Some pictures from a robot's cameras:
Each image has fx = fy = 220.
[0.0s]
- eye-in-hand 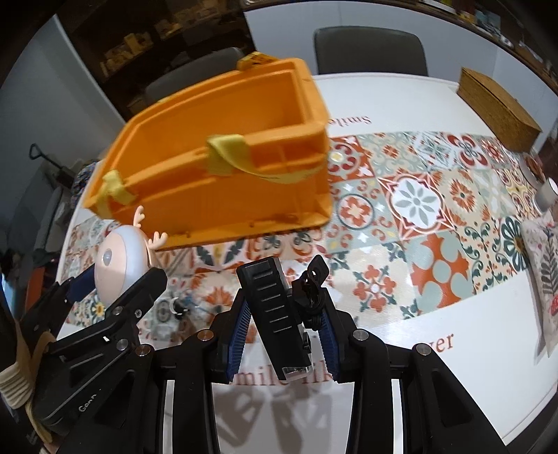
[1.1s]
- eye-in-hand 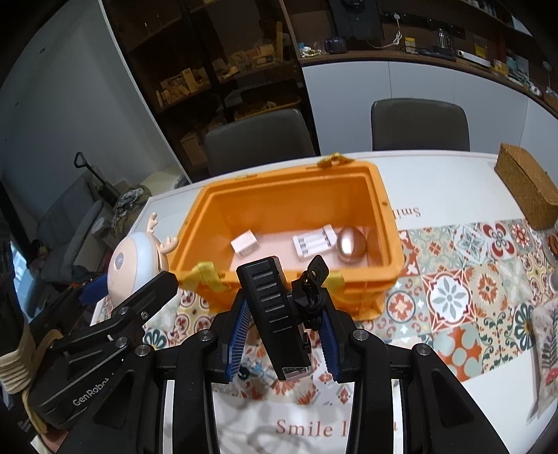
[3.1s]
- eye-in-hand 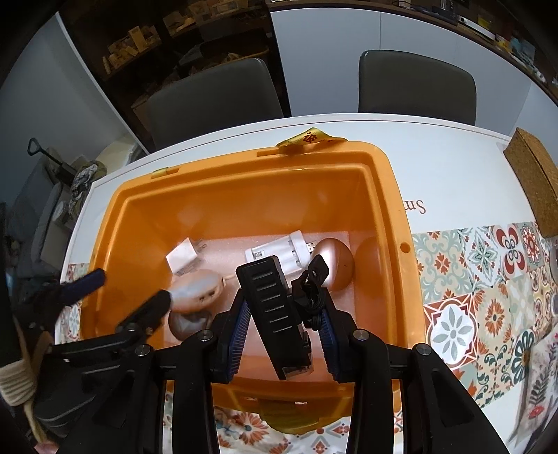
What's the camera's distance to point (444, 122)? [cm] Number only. 35.5
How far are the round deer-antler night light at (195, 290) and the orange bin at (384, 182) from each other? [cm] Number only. 21.2
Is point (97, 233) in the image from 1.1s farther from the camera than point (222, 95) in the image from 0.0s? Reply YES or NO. YES
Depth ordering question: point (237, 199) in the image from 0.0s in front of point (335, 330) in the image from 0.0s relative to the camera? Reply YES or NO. NO
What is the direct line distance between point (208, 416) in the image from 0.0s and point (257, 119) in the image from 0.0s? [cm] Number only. 34.9
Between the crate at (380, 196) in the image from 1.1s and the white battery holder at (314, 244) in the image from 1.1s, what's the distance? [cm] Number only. 16.3
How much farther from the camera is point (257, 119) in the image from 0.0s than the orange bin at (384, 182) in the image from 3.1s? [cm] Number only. 15.5
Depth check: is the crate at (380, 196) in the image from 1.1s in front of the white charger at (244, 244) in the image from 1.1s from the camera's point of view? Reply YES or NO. YES
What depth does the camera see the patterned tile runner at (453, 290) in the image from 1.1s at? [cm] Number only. 27.2
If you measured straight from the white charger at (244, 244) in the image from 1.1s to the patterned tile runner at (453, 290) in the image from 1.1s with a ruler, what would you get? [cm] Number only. 39.4
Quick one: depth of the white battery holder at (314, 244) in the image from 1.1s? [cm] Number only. 38.0
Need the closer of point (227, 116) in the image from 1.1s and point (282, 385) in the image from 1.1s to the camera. point (282, 385) in the image from 1.1s
